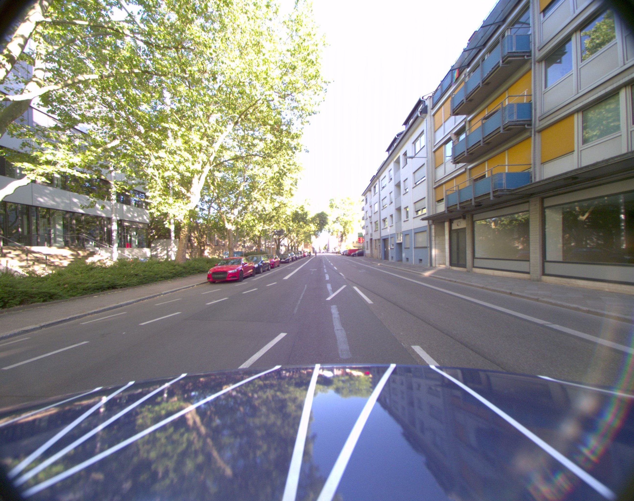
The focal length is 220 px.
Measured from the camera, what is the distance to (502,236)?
41.9ft

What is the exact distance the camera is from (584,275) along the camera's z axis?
7476mm

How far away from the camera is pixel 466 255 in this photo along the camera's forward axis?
13461 millimetres

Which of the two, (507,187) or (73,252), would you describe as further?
(73,252)

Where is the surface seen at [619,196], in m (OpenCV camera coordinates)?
(8.84, -1.66, 6.53)

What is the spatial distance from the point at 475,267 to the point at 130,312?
1600cm

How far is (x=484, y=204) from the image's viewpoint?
10.4m

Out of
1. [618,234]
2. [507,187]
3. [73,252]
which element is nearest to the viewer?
[507,187]

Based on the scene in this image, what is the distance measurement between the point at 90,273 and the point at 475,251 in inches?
751

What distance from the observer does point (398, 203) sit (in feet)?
81.8

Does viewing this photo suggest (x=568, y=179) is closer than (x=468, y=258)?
Yes

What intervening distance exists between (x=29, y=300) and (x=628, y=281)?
1756 cm

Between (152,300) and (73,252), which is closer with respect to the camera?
(152,300)

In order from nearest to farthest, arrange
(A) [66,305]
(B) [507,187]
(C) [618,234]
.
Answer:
(A) [66,305] → (B) [507,187] → (C) [618,234]

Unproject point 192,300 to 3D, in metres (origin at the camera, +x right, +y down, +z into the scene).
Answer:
(-4.82, 1.80, 8.52)

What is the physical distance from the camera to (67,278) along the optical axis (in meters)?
8.53

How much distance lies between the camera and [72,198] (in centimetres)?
1929

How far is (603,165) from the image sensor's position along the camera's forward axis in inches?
271

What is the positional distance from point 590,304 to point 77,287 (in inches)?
647

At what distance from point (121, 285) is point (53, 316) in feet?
11.7

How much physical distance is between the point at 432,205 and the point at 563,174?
9.12 meters

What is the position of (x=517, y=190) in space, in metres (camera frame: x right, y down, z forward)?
(7.80, -2.42, 8.70)

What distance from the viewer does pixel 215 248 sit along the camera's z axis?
166 feet
